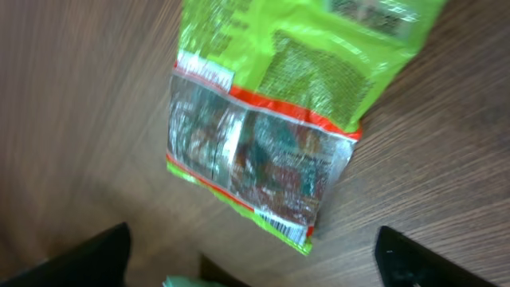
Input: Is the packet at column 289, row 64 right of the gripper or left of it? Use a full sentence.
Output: To line up with the packet at column 289, row 64, the gripper must shift right.
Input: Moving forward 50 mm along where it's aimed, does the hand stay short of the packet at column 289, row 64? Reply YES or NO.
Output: YES
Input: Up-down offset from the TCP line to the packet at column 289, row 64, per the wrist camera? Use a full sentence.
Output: The up/down move of the end effector in its own frame that lines it up with the packet at column 289, row 64 is 51 mm up.
